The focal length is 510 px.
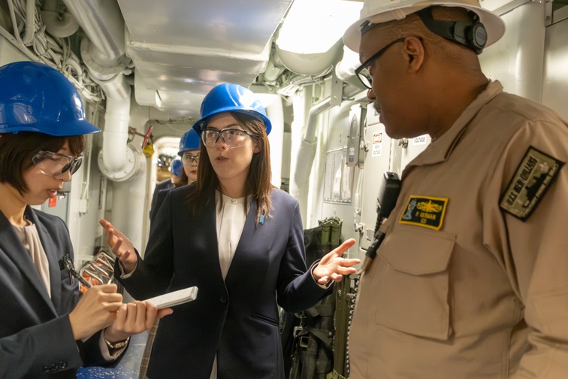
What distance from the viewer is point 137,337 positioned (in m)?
6.28

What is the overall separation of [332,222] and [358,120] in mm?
755

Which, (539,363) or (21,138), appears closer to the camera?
(539,363)

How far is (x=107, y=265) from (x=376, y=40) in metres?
1.09

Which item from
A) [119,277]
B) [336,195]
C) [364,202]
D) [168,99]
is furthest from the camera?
[168,99]

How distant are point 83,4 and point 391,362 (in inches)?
102

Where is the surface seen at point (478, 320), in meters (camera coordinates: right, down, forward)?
(0.37, 0.25, 0.95)

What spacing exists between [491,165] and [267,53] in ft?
9.38

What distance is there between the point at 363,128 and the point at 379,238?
8.03ft

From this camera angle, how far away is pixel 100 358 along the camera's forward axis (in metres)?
1.54

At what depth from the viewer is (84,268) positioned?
161cm

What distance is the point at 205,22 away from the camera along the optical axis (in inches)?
112

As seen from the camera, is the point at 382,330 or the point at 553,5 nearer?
the point at 382,330

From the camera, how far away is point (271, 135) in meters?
5.55

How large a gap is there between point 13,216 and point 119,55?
2986 mm

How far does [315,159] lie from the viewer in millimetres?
5162

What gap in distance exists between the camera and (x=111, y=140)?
6201mm

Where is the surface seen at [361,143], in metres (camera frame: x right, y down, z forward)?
(0.55, -0.33, 3.55)

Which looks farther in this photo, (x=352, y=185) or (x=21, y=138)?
(x=352, y=185)

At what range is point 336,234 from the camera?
11.9ft

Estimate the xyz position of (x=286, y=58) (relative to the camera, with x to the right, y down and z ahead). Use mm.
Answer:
(21, -1007, 3881)

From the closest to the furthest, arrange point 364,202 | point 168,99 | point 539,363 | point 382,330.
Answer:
point 539,363 < point 382,330 < point 364,202 < point 168,99

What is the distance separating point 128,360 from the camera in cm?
518
